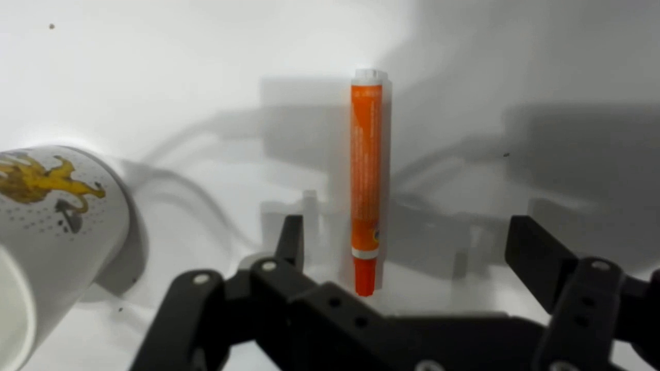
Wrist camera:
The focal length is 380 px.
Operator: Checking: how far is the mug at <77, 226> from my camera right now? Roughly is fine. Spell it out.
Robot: seventeen centimetres
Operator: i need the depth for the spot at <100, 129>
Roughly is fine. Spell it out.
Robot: twenty-one centimetres
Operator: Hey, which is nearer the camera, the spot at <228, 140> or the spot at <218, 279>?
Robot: the spot at <218, 279>
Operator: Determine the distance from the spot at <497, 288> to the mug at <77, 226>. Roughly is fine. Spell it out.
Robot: twenty-four centimetres
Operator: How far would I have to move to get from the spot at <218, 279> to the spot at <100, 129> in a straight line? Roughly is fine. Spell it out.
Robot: fifteen centimetres
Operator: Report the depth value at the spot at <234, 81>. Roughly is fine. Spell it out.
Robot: twenty centimetres
